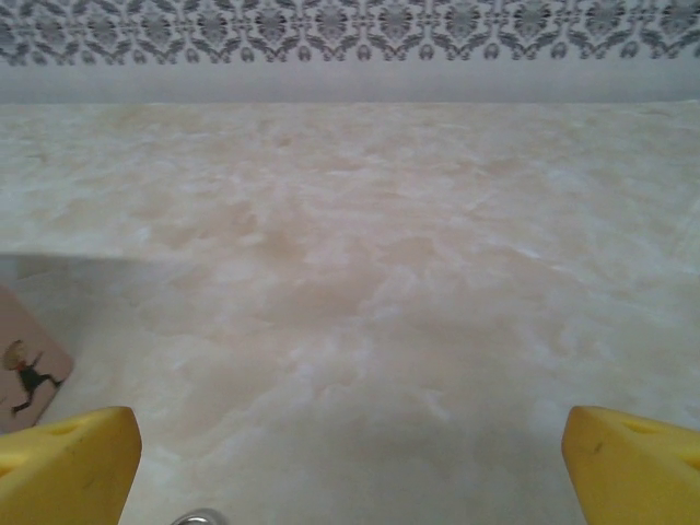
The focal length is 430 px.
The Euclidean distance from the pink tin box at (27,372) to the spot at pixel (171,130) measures 0.284 m.
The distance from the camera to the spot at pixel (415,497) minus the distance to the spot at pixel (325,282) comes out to -0.086 m.
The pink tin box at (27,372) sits 0.191 m from the camera.
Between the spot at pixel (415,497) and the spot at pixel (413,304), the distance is 0.100 m.
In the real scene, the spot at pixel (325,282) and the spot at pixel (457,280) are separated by 0.077 m, point to point.
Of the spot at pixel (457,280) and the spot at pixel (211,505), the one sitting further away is the spot at pixel (457,280).
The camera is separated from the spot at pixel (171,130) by 0.410 m.
